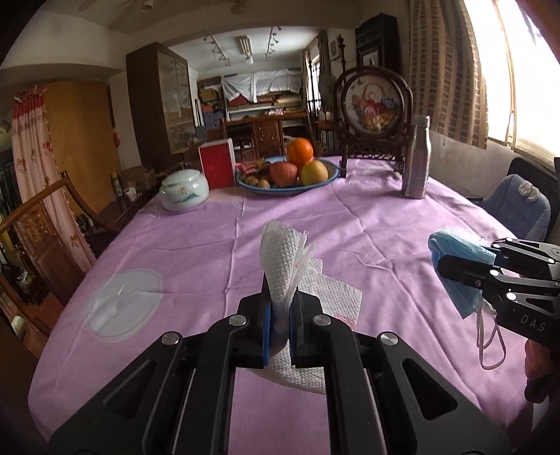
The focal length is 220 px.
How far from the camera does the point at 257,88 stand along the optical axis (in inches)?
163.09

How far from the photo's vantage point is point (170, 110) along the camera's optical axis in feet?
6.73

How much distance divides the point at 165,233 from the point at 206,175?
251 mm

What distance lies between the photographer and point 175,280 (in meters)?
0.29

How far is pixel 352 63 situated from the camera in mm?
1745

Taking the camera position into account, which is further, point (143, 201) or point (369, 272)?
point (143, 201)

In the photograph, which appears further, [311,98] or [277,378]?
[311,98]

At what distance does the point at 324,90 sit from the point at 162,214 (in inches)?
114.06

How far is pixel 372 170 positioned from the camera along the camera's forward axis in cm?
64.9

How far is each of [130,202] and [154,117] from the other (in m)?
0.96

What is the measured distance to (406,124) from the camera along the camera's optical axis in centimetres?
51.6

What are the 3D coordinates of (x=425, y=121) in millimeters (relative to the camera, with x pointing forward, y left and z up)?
(387, -349, 245)

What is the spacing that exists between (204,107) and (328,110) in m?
3.19

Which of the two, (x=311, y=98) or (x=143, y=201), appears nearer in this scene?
(x=143, y=201)

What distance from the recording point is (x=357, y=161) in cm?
74.8

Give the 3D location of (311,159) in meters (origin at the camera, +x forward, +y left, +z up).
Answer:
(0.554, -0.084, 0.172)

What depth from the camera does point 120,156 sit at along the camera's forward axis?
6.278 feet

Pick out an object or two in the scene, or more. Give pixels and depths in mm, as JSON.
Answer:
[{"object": "purple tablecloth", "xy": [368, 228], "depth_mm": 383}, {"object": "silver bottle", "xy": [417, 158], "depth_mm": 434}, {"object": "red box", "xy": [217, 165], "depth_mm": 596}, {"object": "white paper napkin", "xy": [284, 259], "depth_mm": 108}, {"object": "fruit bowl", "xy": [291, 190], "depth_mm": 510}, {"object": "white lidded jar", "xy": [184, 191], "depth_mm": 478}]
